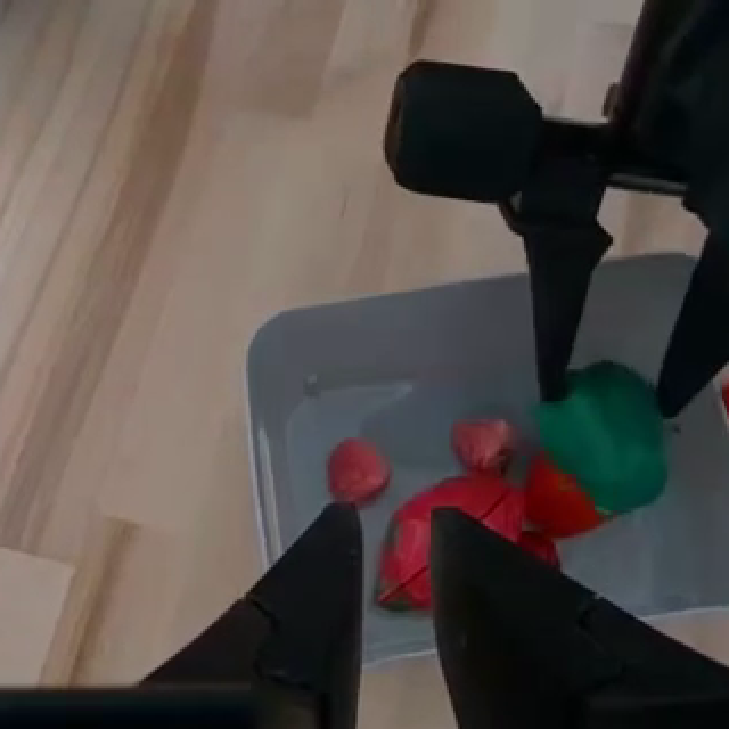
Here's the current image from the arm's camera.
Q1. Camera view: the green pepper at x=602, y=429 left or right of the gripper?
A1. From what I can see, right.

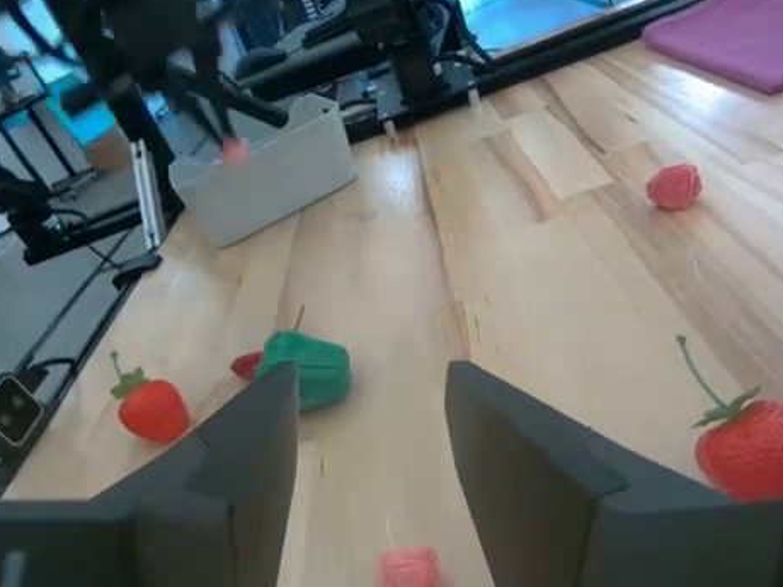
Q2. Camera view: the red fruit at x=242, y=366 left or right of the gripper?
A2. From what I can see, left.

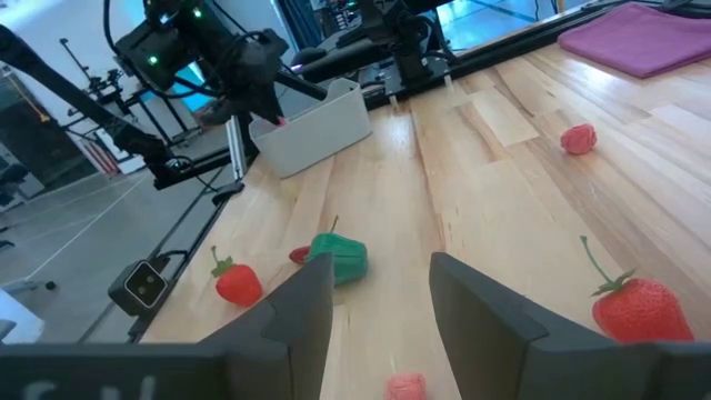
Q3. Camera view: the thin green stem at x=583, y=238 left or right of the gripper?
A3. From what I can see, right.

